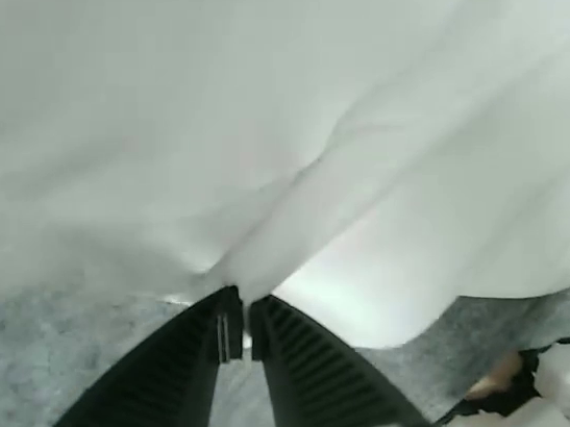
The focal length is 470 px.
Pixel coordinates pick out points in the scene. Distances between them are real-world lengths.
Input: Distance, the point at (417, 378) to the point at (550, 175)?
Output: ~93 mm.
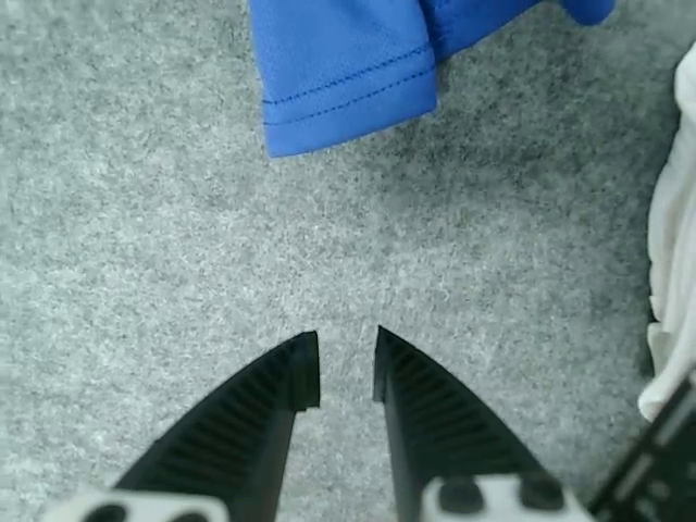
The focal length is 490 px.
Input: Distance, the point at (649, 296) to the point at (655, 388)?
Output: ~37 mm.
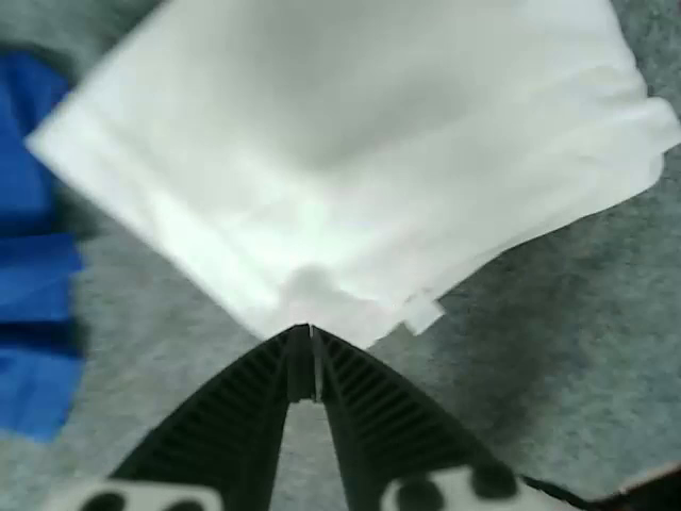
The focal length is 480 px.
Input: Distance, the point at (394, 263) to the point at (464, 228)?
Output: ~31 mm.
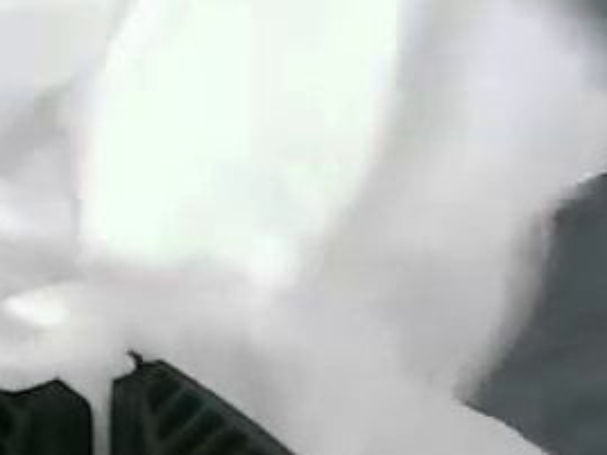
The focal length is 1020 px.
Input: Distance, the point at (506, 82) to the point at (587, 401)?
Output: ~107 mm.
